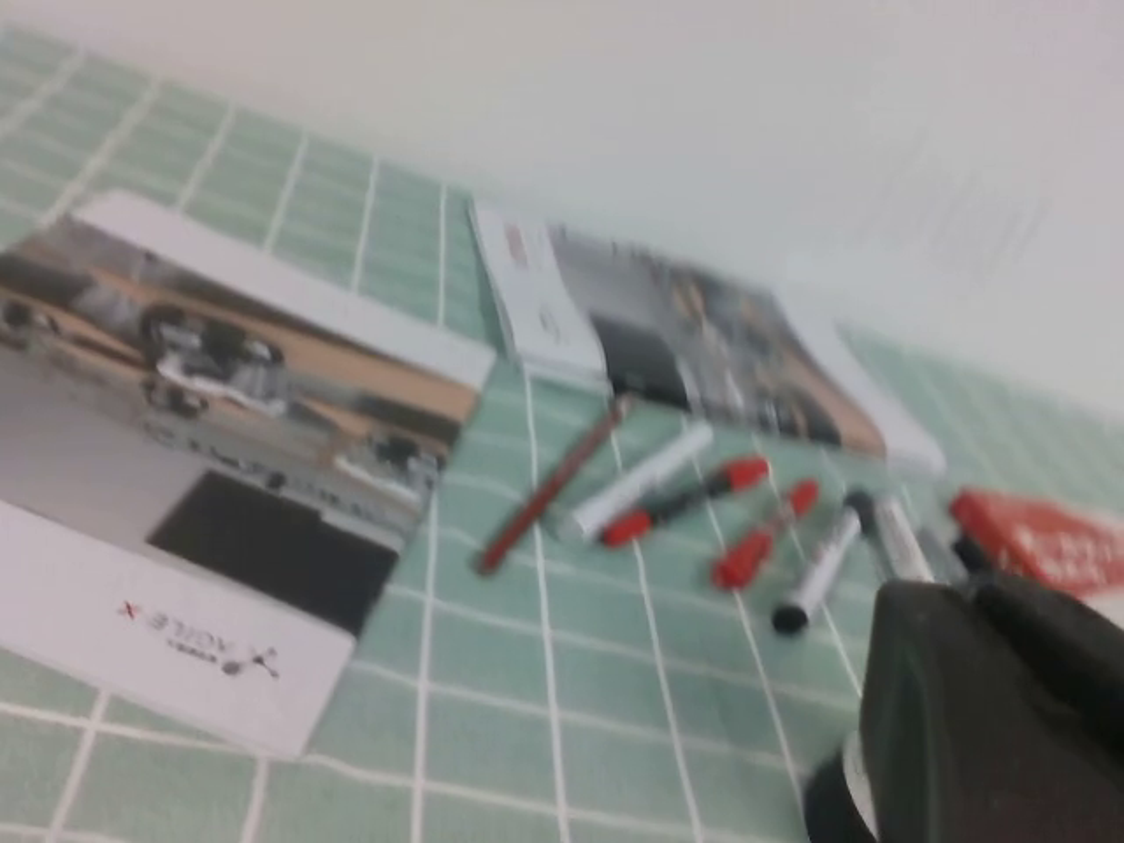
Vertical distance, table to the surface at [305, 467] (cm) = 0.0
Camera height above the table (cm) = 26.1
